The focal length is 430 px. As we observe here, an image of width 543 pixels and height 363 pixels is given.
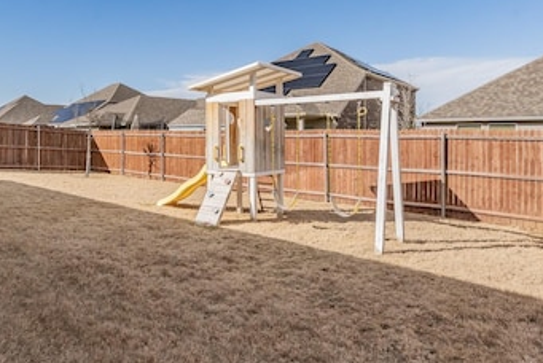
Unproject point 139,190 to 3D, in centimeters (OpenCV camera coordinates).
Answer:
(-374, 24, 1171)

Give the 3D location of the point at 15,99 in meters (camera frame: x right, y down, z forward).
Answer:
(-26.93, -8.51, 40.68)

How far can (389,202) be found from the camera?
31.9ft

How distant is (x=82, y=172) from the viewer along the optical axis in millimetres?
15870

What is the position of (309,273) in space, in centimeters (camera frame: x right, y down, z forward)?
(37, 99, 513)

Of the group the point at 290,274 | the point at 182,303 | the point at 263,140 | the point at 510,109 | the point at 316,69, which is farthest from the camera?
the point at 316,69

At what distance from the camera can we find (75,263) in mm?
4791

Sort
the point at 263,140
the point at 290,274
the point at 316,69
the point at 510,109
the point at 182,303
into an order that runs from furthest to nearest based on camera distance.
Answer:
the point at 316,69
the point at 510,109
the point at 263,140
the point at 290,274
the point at 182,303

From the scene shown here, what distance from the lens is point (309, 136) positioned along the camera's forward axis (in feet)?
34.8

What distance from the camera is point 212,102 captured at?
8.25m

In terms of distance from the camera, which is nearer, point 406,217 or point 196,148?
point 406,217

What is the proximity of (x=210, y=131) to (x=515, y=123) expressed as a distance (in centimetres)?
809

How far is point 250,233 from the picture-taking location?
7.14 meters

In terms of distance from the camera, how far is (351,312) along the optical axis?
13.3ft

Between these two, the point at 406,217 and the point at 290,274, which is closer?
the point at 290,274

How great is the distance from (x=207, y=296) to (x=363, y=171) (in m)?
6.41

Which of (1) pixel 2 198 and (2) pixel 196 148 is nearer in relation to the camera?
(1) pixel 2 198

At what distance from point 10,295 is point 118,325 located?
1.24m

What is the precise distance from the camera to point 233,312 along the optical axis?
3.84 metres

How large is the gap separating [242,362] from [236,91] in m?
6.46

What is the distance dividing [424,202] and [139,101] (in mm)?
23367

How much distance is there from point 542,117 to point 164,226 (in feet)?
31.4

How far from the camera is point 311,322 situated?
12.4 ft
